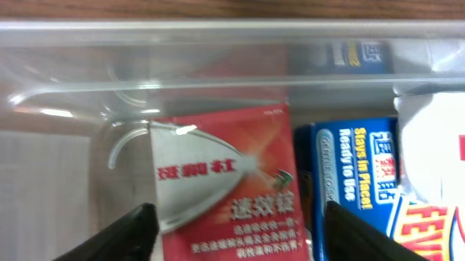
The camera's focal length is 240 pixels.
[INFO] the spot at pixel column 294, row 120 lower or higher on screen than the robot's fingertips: higher
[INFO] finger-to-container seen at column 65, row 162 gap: 11 cm
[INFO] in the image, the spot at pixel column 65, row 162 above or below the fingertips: above
